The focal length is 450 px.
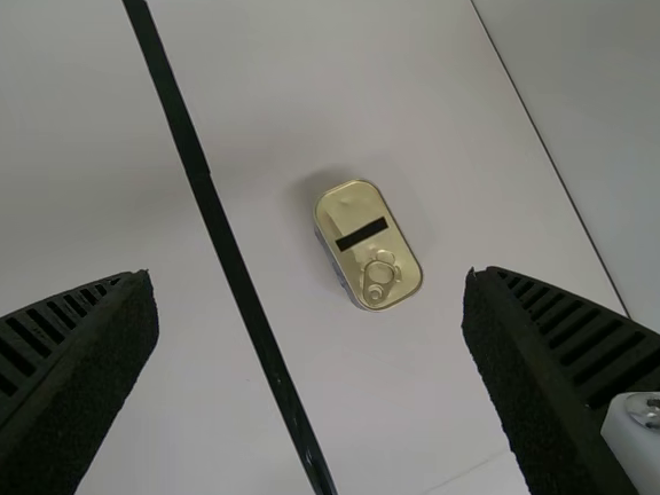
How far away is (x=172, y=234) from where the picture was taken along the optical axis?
1.235 ft

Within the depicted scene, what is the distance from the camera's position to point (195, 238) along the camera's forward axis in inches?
14.87

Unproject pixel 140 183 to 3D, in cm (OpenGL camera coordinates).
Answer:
(-15.9, 5.3, -38.2)

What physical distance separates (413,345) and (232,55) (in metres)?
0.305

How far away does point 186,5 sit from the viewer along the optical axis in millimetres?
419

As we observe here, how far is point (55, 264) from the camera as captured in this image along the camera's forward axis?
364 millimetres

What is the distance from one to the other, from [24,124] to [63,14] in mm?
108

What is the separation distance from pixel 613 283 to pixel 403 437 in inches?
9.41

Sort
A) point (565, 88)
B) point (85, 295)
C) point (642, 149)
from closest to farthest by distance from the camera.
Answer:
point (85, 295) → point (642, 149) → point (565, 88)

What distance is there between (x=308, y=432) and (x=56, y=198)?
28.0cm

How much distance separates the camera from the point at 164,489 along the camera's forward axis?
0.338 meters

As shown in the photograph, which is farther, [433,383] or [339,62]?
[339,62]

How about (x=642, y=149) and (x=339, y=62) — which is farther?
(x=339, y=62)

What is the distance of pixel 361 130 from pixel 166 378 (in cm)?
26.8

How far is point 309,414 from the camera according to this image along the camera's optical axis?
0.358 m

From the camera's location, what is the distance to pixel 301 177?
0.396 m

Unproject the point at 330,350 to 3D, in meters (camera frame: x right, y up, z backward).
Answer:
(0.001, -0.084, -0.370)

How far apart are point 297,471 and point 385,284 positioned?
0.533ft

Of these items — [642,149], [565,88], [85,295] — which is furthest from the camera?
[565,88]

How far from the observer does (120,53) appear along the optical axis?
403 millimetres

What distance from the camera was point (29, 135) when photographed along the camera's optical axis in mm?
382

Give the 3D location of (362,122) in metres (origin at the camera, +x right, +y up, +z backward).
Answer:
(0.030, 0.114, -0.412)

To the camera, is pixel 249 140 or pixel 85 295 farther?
pixel 249 140
